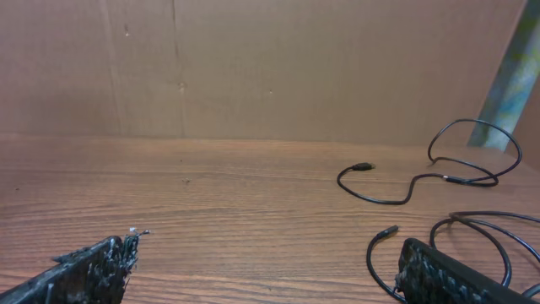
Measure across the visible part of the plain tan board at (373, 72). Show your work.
Actual span ≈ 65.2 cm
Edge pixels: (182, 72), (495, 72)
Span in pixels = 495 − 182 = 313 px
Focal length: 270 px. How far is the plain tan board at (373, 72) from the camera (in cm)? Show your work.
Distance from the camera = focal length × actual span ÷ span in pixels = 270 × 65.2 ÷ 313 = 56.2 cm
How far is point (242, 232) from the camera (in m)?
0.361
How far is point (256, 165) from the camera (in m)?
0.526
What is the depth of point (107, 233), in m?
0.351
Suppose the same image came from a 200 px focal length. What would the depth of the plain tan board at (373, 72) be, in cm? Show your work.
Distance from the camera = focal length × actual span ÷ span in pixels = 200 × 65.2 ÷ 313 = 41.7 cm
